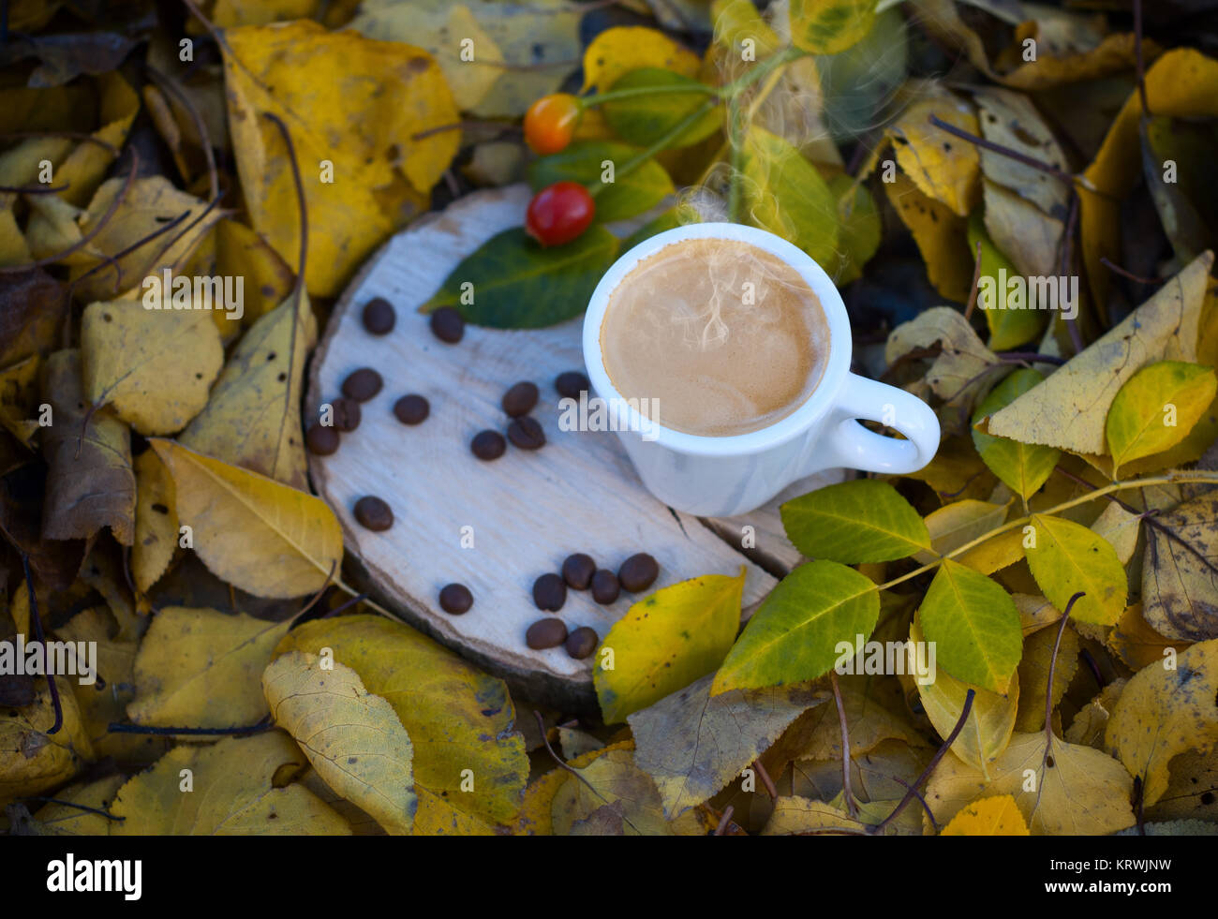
The photo places the round wooden slice at a depth of 420 mm.
The distance between the lens and the green leaf at <527, 280> is 441 mm.
The range from the camera to the white ceramic cup at <786, 437> is 360 mm.
From the viewpoint of this photo, the coffee with foam is 388 mm away.
A straight line from the green leaf at <527, 280> to the white ceramic cup at <786, 437> would be 119 mm long.
